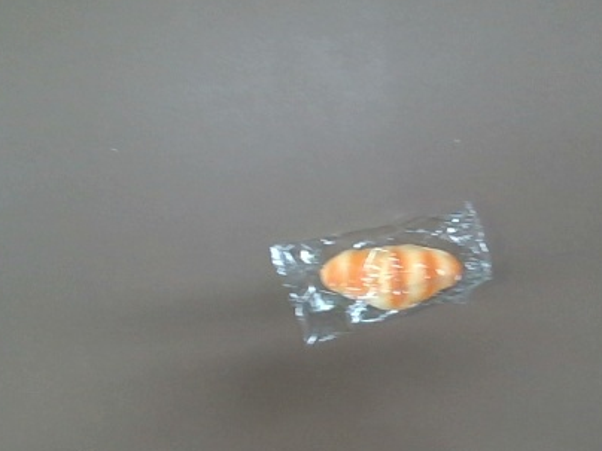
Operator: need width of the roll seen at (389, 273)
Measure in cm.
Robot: 6.4 cm.
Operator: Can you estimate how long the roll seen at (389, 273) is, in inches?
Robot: 5.3 in.
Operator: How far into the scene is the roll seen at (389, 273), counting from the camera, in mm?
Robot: 550 mm.
